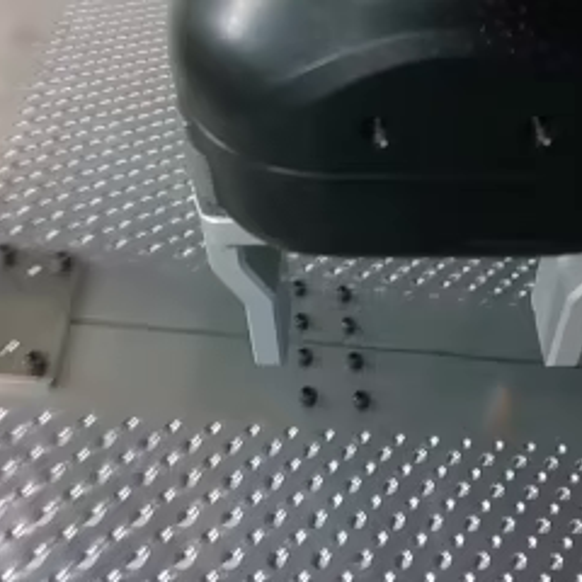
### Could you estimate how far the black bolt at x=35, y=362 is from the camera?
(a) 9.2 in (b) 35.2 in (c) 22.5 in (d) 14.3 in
(d) 14.3 in

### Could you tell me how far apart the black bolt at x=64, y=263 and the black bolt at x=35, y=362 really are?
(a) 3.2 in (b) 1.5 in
(a) 3.2 in

